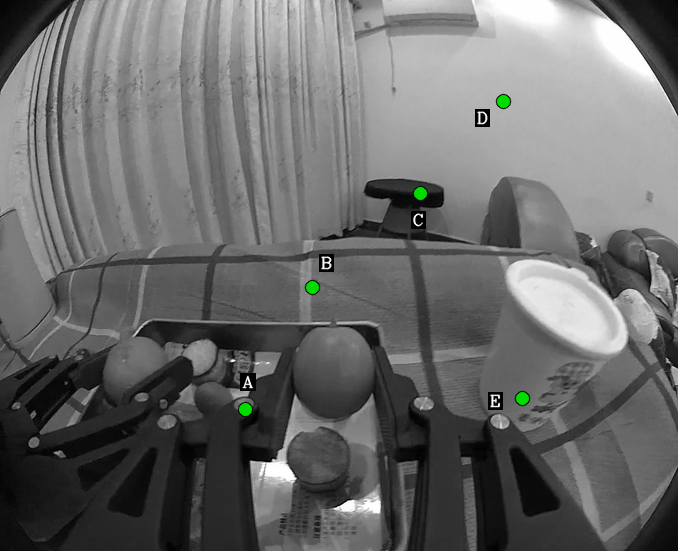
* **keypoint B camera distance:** 0.24 meters
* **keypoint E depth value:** 0.12 meters
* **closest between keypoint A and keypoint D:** keypoint A
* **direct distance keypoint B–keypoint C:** 1.70 meters
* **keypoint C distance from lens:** 1.66 meters
